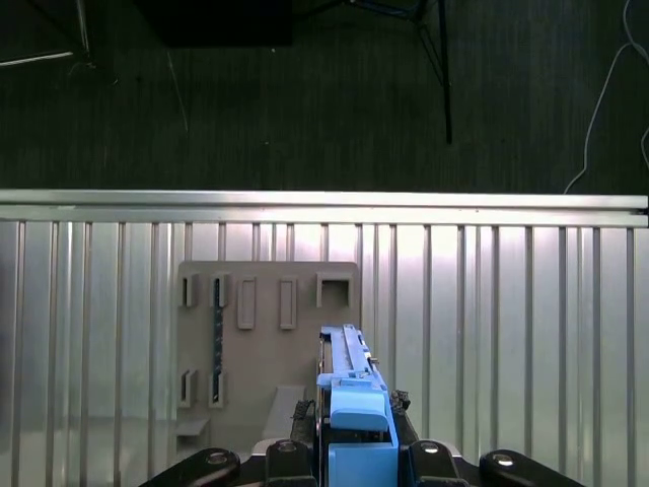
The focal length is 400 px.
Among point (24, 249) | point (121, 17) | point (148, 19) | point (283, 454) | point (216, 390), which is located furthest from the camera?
point (121, 17)

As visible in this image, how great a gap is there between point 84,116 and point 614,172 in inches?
64.56

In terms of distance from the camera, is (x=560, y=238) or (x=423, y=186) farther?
(x=423, y=186)

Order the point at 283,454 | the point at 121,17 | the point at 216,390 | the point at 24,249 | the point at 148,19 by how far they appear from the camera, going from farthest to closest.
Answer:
the point at 121,17, the point at 148,19, the point at 24,249, the point at 216,390, the point at 283,454

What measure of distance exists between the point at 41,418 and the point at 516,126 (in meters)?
1.308

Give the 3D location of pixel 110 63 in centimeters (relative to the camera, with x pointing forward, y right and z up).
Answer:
(124.7, -67.2, 57.8)

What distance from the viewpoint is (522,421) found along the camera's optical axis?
1.500ft

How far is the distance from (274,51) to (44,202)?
3.166ft

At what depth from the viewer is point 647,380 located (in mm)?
457

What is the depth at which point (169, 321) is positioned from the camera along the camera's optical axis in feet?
1.509

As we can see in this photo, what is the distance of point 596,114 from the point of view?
1.210 metres

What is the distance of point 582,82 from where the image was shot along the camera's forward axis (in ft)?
3.981

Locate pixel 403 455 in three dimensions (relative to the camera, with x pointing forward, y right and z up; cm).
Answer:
(11.6, 2.3, -6.1)

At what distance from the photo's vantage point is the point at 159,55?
124.6cm

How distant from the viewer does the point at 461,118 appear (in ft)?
3.972

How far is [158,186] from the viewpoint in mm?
1233

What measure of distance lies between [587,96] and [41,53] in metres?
1.707

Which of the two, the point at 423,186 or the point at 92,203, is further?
the point at 423,186

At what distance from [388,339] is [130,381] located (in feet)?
0.991

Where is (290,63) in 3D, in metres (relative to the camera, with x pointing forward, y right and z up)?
(1.231, -0.103, 0.567)

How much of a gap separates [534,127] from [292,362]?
3.705ft

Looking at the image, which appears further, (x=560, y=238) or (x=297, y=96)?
(x=297, y=96)

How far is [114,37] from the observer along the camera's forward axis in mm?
1249
